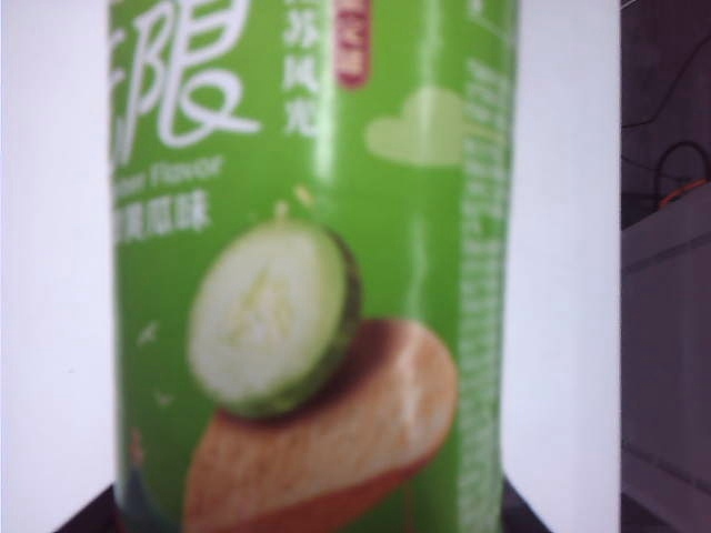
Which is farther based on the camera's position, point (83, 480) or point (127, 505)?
point (83, 480)

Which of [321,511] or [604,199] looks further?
[604,199]

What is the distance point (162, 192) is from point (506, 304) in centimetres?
24.6

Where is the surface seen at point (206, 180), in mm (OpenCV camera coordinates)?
(-19, -10, 60)

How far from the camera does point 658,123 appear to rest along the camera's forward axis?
96.5 centimetres

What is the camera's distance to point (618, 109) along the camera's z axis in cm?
30.5

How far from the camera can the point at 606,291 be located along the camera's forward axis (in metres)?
0.288

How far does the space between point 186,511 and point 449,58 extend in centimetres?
6.6

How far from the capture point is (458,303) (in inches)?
2.66

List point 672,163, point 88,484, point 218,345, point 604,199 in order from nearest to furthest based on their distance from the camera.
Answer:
point 218,345 → point 88,484 → point 604,199 → point 672,163

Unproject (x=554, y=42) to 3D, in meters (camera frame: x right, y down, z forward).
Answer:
(0.115, -0.137, 0.307)

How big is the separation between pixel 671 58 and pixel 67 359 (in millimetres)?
1140

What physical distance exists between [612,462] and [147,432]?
0.277 metres

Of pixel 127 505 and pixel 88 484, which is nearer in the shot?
pixel 127 505

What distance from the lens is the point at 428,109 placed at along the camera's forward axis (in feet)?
0.207

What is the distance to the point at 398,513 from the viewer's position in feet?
0.207

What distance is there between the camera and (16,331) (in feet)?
0.858

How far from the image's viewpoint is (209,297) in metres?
0.061

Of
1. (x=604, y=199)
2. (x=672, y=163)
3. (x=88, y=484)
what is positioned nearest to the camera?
(x=88, y=484)

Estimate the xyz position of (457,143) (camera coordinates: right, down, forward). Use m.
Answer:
(0.012, -0.016, 0.066)

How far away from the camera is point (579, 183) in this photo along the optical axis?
0.296 meters

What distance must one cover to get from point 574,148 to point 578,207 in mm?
36
